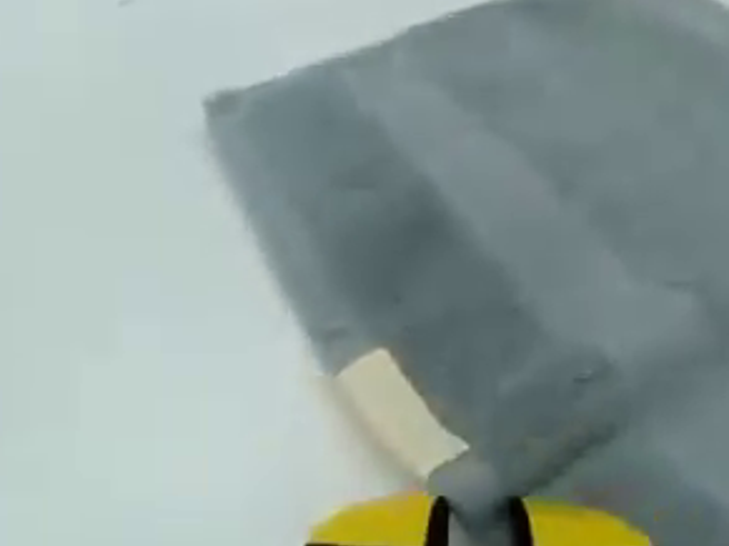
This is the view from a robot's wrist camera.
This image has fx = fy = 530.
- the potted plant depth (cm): no potted plant in view
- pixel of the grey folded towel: (650, 234)
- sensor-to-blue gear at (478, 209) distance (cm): not in the image
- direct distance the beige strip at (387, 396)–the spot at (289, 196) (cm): 8.8
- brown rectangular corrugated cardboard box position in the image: not in view
